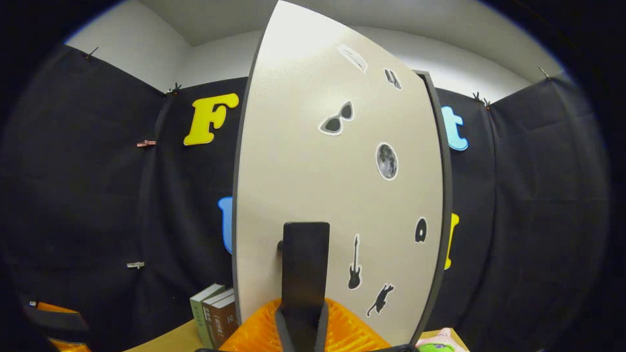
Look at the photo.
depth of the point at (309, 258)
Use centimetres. 11.7 centimetres
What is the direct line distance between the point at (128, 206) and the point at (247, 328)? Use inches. 44.2 inches
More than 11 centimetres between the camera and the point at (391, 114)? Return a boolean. True
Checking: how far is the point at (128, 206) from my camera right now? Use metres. 0.749 metres
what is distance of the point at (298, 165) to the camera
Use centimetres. 16.4 centimetres
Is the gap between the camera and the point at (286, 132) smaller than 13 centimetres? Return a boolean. False
